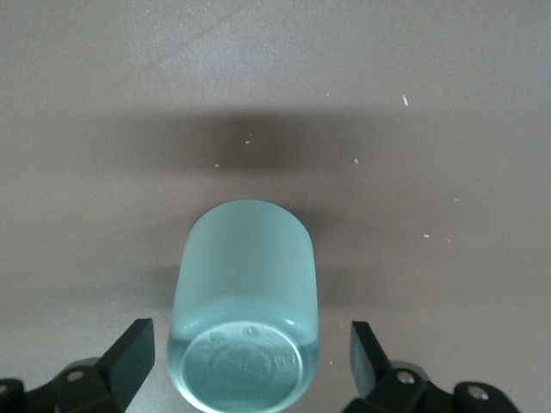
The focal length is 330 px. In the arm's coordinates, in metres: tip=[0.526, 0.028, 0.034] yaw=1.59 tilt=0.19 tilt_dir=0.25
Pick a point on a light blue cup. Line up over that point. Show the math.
Light blue cup: pixel (244, 344)
Spot straight below the gripper: (255, 329)
Gap right in the picture ≈ -0.003 m
Gap up in the picture ≈ 0.028 m (as if seen from straight overhead; perspective puts the point's pixel below the landing spot)
Picture right, in the arm's axes = (cos(yaw), sin(yaw)) = (cos(1.59), sin(1.59)) = (-0.019, 1.000)
Picture up, in the arm's axes = (-sin(yaw), cos(yaw)) = (-1.000, -0.019)
Move = gap right * picture right + gap up * picture up = -0.003 * (-0.019, 1.000) + 0.028 * (-1.000, -0.019) = (-0.028, -0.004) m
Target = tip + move = (0.526, 0.028) + (-0.028, -0.004) = (0.498, 0.024) m
Length of the move = sqrt((-0.028)^2 + (-0.004)^2) = 0.028 m
Lined up to begin with (within 0.02 m)? 0.028 >= 0.02, so no
